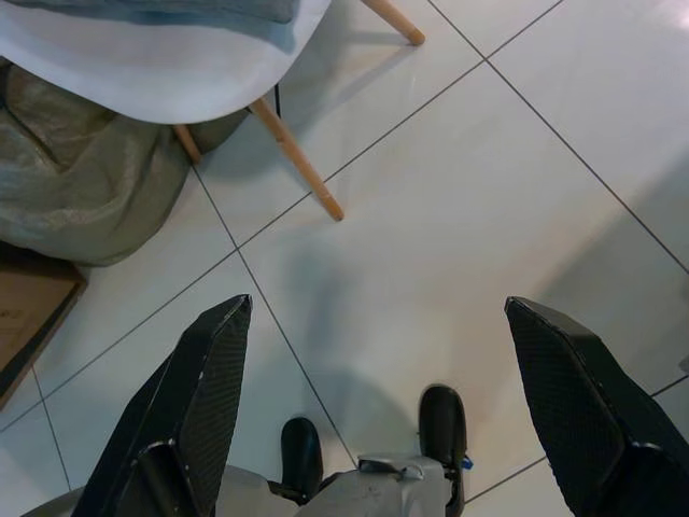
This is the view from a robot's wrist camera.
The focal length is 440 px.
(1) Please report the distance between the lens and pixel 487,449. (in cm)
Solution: 65 centimetres
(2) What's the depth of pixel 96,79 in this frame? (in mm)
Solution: 473 millimetres
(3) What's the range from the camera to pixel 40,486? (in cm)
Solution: 91 centimetres
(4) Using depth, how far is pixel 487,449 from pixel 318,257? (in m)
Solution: 0.42 metres
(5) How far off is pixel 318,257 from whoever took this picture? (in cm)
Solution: 81 centimetres
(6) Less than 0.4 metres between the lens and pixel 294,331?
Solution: No
